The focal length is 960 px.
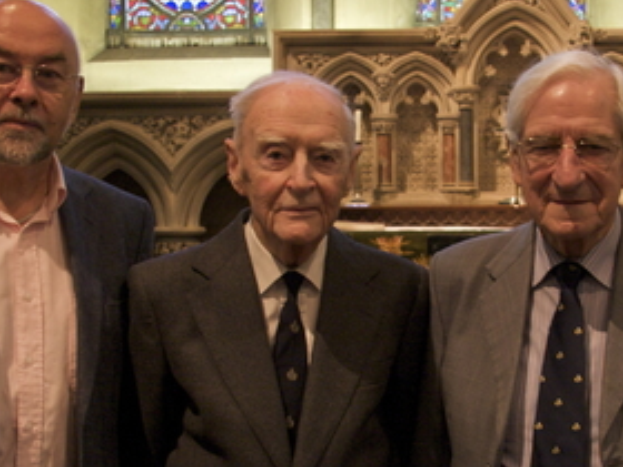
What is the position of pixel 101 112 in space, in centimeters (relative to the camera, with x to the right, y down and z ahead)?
(-138, -80, 673)

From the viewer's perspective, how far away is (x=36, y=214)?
1.88 meters

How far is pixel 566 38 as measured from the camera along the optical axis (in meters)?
5.87

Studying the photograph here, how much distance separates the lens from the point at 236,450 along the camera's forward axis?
5.30 ft

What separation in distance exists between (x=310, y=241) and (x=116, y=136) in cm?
524

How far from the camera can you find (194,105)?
662 centimetres

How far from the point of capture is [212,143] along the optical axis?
21.6 ft

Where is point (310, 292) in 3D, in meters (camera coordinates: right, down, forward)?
(0.00, 0.11, 1.74)

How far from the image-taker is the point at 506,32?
5.95 metres

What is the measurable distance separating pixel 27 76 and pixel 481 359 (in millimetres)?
956

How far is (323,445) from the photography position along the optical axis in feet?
5.25

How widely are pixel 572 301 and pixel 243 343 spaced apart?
0.57 m

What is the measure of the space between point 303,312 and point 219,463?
0.99ft

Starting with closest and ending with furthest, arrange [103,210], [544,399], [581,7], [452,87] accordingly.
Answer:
1. [544,399]
2. [103,210]
3. [452,87]
4. [581,7]

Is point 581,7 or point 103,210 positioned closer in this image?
point 103,210

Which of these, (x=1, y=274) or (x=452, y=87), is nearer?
(x=1, y=274)

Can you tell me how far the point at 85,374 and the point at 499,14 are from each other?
4.74m

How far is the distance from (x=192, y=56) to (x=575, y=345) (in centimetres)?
613

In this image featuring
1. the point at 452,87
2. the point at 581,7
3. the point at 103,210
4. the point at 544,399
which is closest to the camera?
the point at 544,399

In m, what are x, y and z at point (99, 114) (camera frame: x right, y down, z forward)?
(-1.40, -0.79, 6.74)

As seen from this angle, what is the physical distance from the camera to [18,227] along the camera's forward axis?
1.86 m

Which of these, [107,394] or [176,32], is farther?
[176,32]

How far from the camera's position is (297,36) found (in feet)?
20.3
